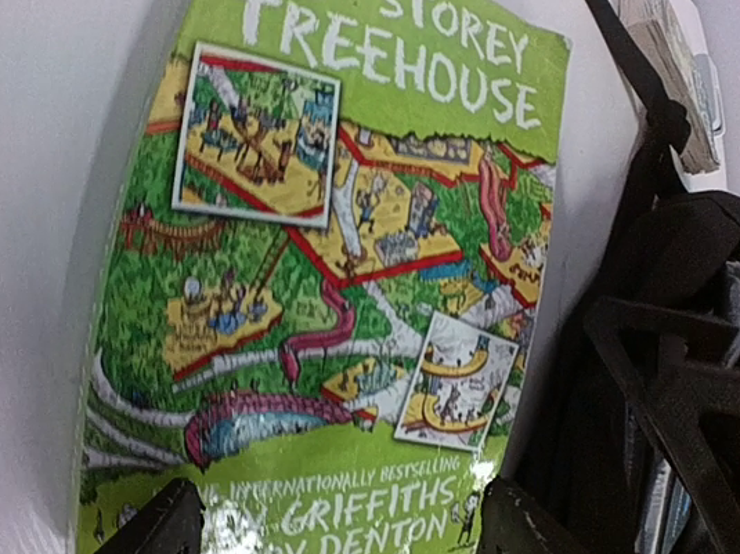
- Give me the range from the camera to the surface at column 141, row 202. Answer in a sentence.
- It's about 8.7 centimetres away.
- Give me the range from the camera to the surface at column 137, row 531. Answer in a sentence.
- It's about 6.7 centimetres away.
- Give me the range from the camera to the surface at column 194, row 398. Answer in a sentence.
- It's about 9.5 centimetres away.
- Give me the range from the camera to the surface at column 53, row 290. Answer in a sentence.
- It's about 9.6 centimetres away.
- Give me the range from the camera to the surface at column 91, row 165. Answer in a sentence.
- It's about 10.0 centimetres away.
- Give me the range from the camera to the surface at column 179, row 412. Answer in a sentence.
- It's about 9.3 centimetres away.
